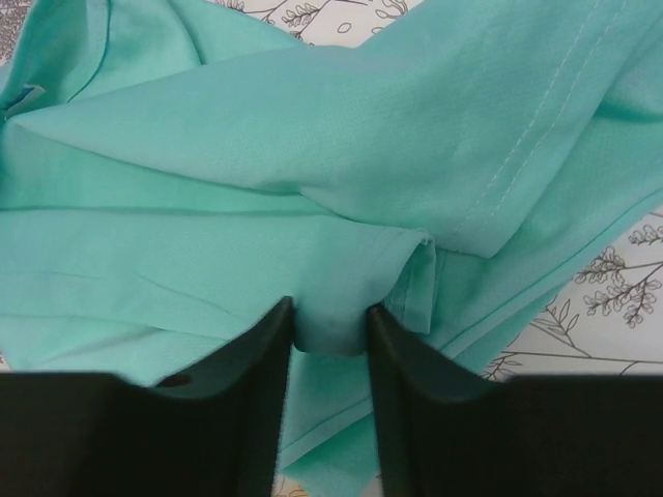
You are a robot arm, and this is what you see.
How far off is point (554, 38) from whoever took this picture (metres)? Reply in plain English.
Roughly 0.121 metres.
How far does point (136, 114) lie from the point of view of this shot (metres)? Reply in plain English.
Close to 0.172 metres.
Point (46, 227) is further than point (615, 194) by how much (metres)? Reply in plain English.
0.069 metres behind.
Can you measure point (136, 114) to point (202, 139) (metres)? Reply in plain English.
Roughly 0.040 metres in a straight line.
